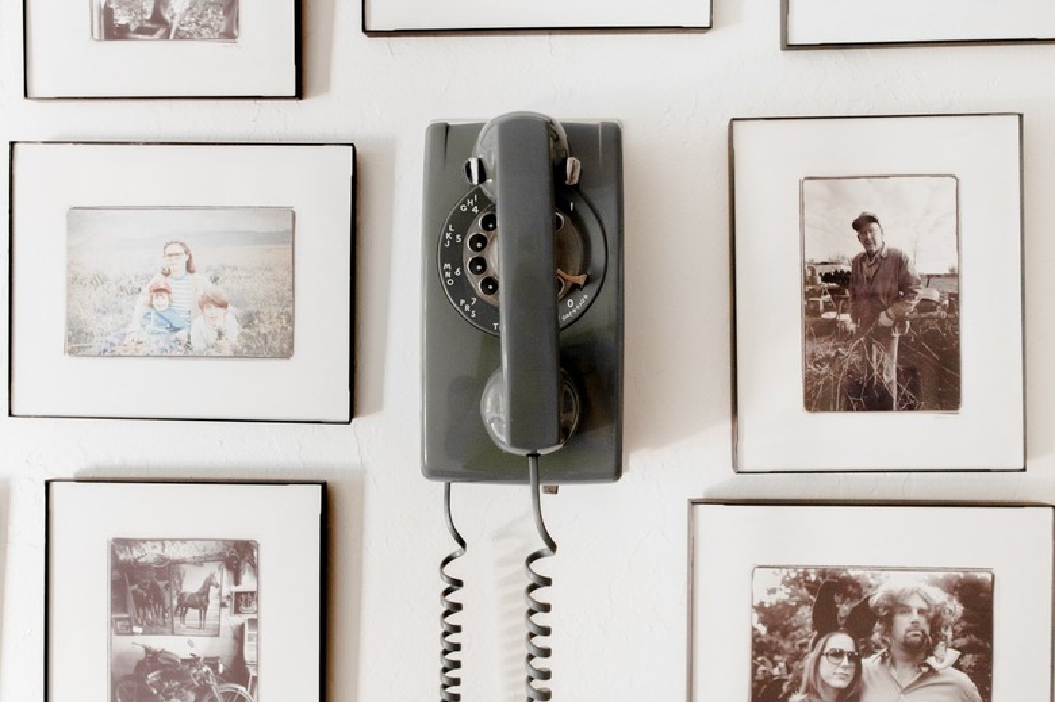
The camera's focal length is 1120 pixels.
In this picture, how far from the camera is the telephone handset at pixel (522, 299)?
a) 641 mm
b) 178 mm
c) 1217 mm
d) 337 mm

a) 641 mm

Where along the depth axis is the phone base at pixel (482, 349), counting from the camera?
a) 692 mm
b) 997 mm

a) 692 mm

Depth estimate for the spot at pixel (409, 580), please.
a) 360 mm
b) 754 mm
c) 172 mm

b) 754 mm

How far away from the viewer does the black framed photograph at pixel (877, 292) sit?
a) 197 mm
b) 378 mm
c) 728 mm
d) 102 mm

c) 728 mm

Can you tell how far the spot at pixel (699, 191) is from the camera?
a) 743 mm
b) 176 mm
c) 362 mm

a) 743 mm

